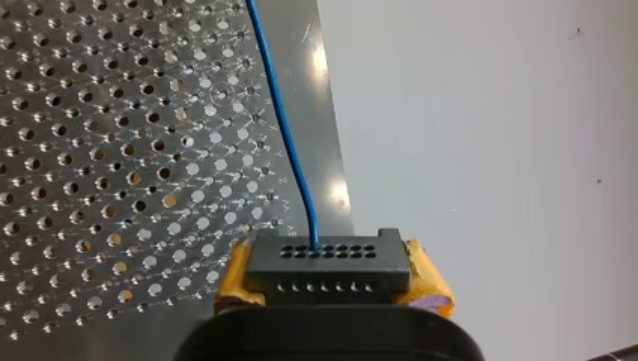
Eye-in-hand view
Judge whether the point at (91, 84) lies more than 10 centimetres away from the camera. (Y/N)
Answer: Y
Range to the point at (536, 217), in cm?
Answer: roughly 44.6 centimetres
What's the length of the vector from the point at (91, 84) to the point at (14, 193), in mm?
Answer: roughly 87 millimetres
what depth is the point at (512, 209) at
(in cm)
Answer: roughly 43.8 centimetres
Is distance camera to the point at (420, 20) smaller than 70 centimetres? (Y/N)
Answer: Y
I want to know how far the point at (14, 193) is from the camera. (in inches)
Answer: roughly 11.8 inches
